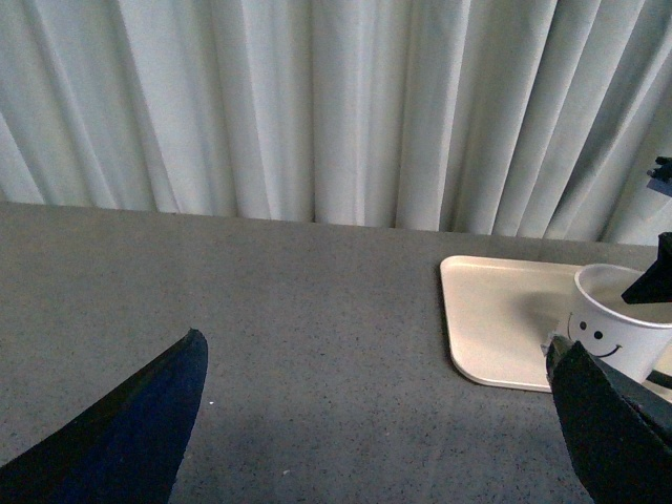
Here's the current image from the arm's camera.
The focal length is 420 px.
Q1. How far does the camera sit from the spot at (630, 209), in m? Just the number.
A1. 0.629

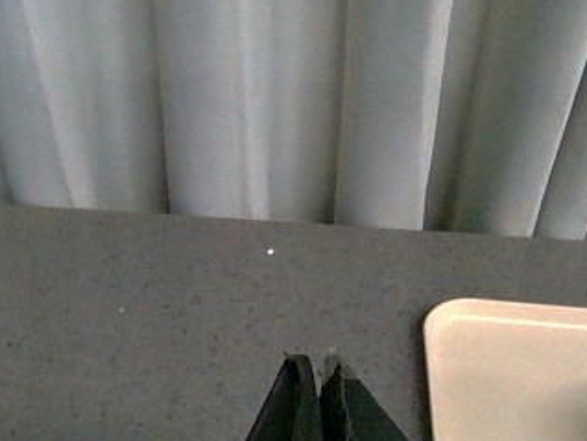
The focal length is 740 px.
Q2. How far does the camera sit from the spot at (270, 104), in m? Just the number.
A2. 0.536

